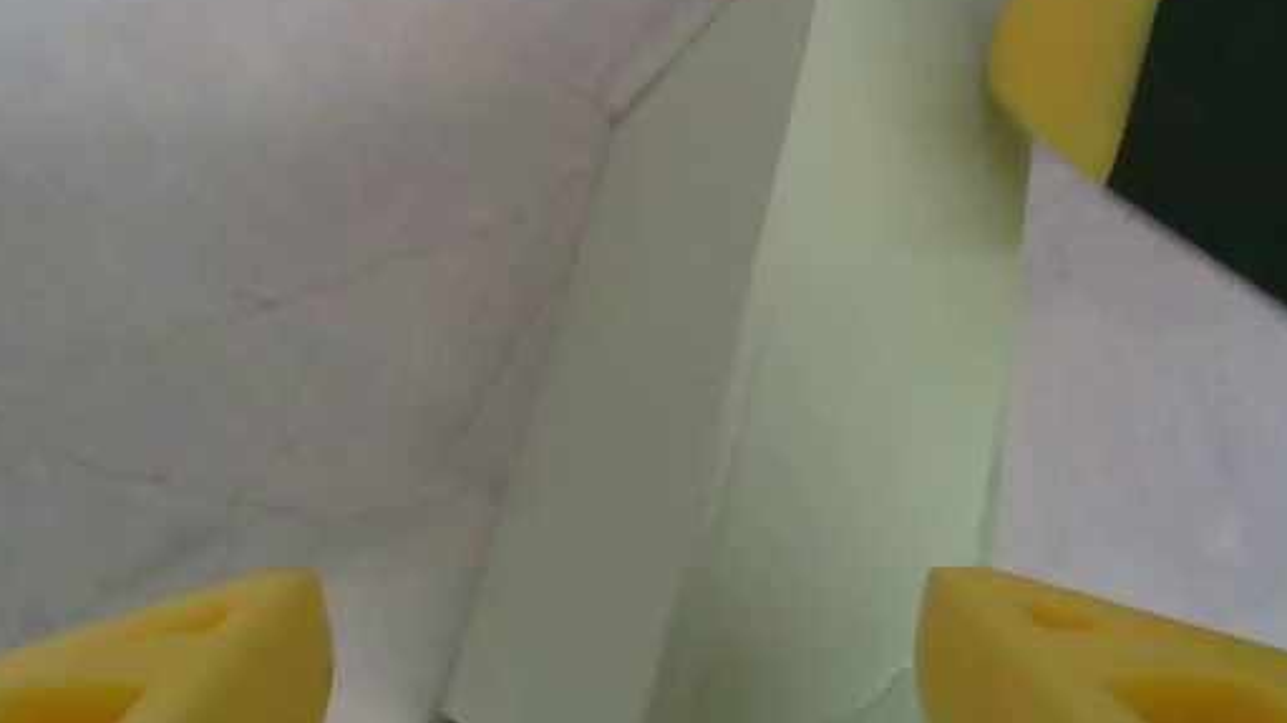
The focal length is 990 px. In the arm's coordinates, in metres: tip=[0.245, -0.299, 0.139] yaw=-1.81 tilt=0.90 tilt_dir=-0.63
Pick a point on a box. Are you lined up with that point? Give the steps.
Box: at (761, 447)
Going straight down, the gripper lands at: (358, 621)
Error right in the image ≈ 0.027 m
Error up in the image ≈ 0.020 m
Image right, in the arm's axes = (cos(yaw), sin(yaw)) = (cos(-1.81), sin(-1.81)) = (-0.237, -0.972)
Image up, in the arm's axes = (-sin(yaw), cos(yaw)) = (0.972, -0.237)
Move = error right · image right + error up · image up = 0.027 · (-0.237, -0.972) + 0.020 · (0.972, -0.237) = (0.013, -0.031) m
New position = tip + move = (0.245, -0.299) + (0.013, -0.031) = (0.258, -0.330) m
Length of the move = √(0.013² + (-0.031)²) = 0.034 m
Lined up (within 0.02 m)? 0.034 ≥ 0.02, so no
